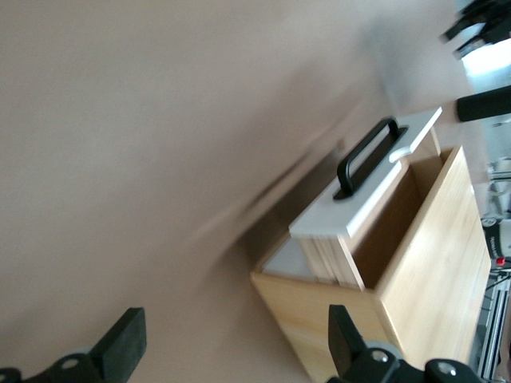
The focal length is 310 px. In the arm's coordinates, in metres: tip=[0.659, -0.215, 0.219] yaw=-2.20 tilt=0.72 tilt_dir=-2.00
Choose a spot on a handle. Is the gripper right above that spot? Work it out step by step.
Handle: pixel (350, 183)
Going straight down, the gripper lands at: (113, 262)
Gap right in the picture ≈ 0.218 m
Gap up in the picture ≈ 0.083 m
Picture right, in the arm's axes = (cos(yaw), sin(yaw)) = (cos(-2.20), sin(-2.20)) = (-0.589, -0.808)
Picture up, in the arm's axes = (-sin(yaw), cos(yaw)) = (0.808, -0.589)
Move = gap right × picture right + gap up × picture up = 0.218 × (-0.589, -0.808) + 0.083 × (0.808, -0.589) = (-0.061, -0.225) m
Target = tip + move = (0.659, -0.215) + (-0.061, -0.225) = (0.598, -0.440) m
Distance to move = √((-0.061)² + (-0.225)²) = 0.233 m
Lined up (within 0.02 m)? 0.233 ≥ 0.02, so no
